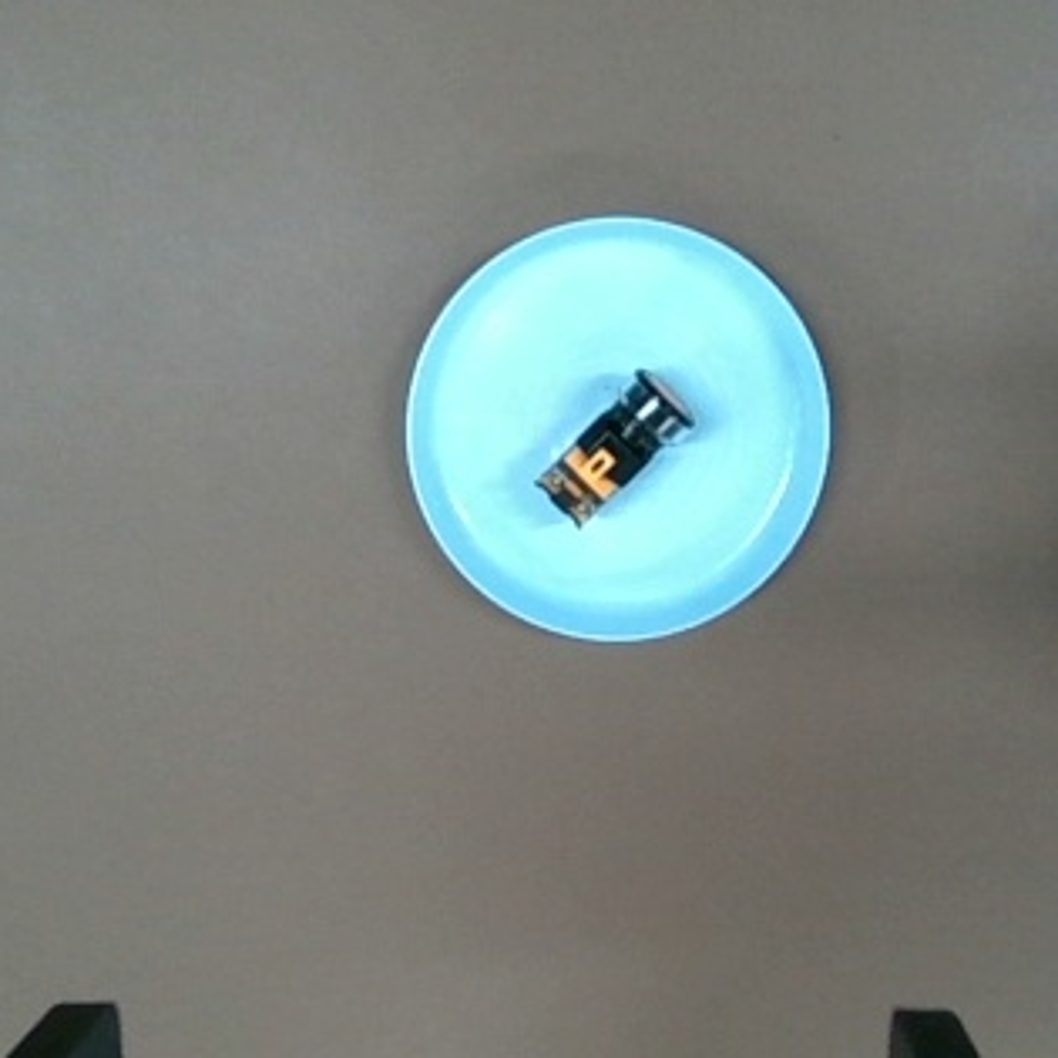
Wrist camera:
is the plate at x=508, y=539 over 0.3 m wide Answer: no
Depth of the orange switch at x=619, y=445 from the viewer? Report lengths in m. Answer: It's roughly 0.551 m from the lens.
